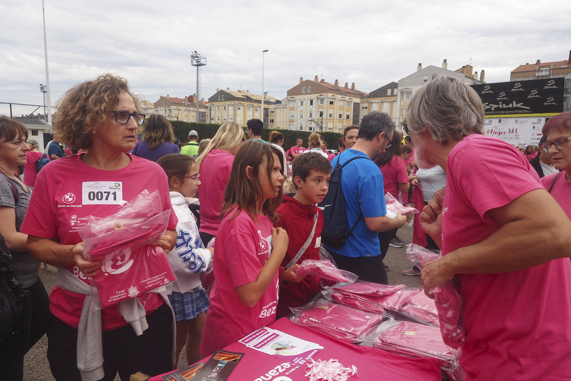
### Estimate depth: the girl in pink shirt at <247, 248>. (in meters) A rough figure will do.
Approx. 1.18 meters.

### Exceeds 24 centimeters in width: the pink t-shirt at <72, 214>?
Yep.

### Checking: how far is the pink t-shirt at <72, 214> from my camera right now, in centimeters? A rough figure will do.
Approx. 115 centimeters.

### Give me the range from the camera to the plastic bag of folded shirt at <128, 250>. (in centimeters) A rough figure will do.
Approx. 110 centimeters.

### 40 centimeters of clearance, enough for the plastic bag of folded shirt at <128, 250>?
Yep.

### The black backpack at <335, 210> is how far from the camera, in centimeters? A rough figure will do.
Approx. 191 centimeters.

